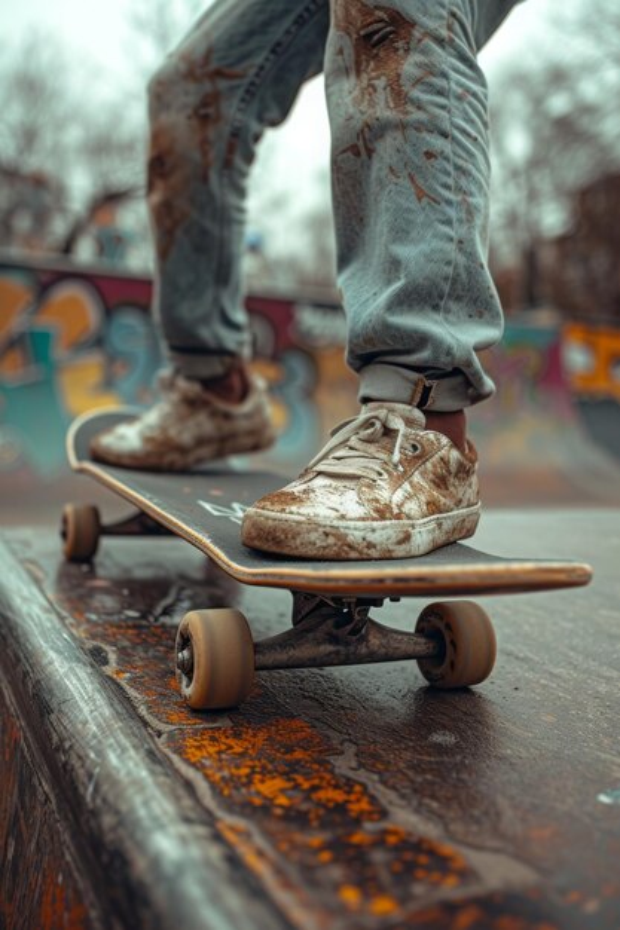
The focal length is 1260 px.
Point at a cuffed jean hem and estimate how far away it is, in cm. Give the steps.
Position in the image: (420, 388)
Edges: (360, 382), (491, 395)
Size in pixels = sqrt((491 - 360)**2 + (395 - 382)**2) = 132 px
True size ~ 10.4 cm
Depth = focal length * true size / size in pixels = 1260 * 10.4 / 132 = 99.3 cm
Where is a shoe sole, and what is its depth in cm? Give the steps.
Position in the image: (357, 537)
Edges: (241, 537), (473, 534)
Size in pixels = sqrt((473 - 241)**2 + (537 - 534)**2) = 232 px
True size ~ 16.2 cm
Depth = focal length * true size / size in pixels = 1260 * 16.2 / 232 = 88.0 cm
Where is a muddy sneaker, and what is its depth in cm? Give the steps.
Position in the image: (373, 492)
Edges: (243, 531), (475, 462)
Size in pixels = sqrt((475 - 243)**2 + (531 - 462)**2) = 242 px
True size ~ 17.5 cm
Depth = focal length * true size / size in pixels = 1260 * 17.5 / 242 = 91.1 cm
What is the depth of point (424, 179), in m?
0.979
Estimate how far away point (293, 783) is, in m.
0.783
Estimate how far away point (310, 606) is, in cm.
98.1
